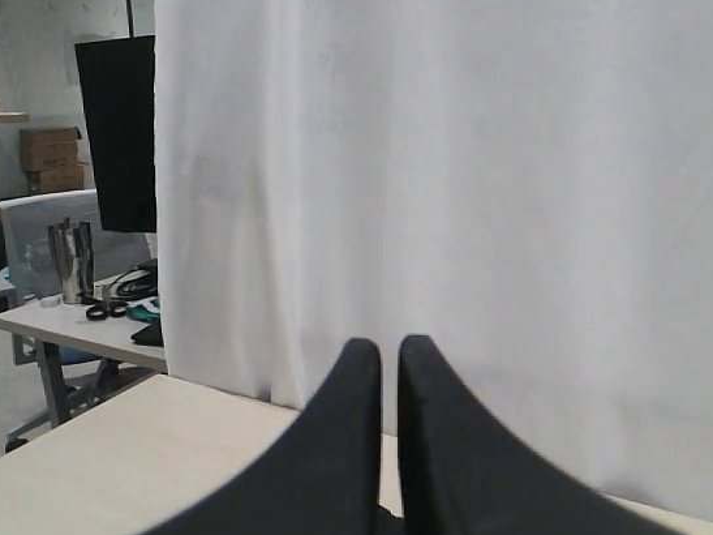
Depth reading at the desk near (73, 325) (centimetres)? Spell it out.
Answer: one hundred thirty-four centimetres
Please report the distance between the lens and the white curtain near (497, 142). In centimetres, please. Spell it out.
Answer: seventy centimetres
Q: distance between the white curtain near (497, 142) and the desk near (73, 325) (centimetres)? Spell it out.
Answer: one hundred one centimetres
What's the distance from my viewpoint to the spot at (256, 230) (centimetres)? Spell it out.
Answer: eighty-nine centimetres
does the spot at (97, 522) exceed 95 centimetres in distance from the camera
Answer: no
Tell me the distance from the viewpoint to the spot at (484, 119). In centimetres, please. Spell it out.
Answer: seventy centimetres
